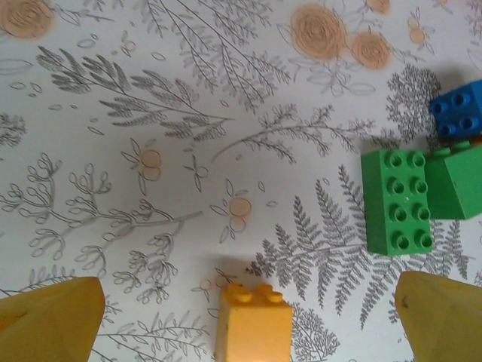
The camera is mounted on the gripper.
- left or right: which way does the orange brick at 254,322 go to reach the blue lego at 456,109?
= right
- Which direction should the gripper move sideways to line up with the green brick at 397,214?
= right
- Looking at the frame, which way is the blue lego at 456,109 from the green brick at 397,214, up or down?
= up
